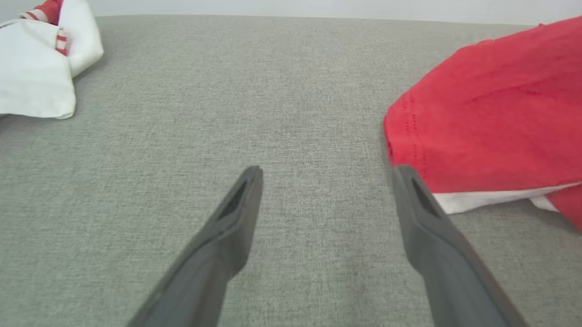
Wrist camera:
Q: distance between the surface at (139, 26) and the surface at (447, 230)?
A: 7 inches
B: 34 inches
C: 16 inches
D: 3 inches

C

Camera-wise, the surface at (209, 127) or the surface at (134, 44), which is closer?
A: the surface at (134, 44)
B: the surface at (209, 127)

B

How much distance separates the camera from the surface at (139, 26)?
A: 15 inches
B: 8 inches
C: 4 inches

A

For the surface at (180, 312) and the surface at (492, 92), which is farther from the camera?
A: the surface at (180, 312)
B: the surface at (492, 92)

B

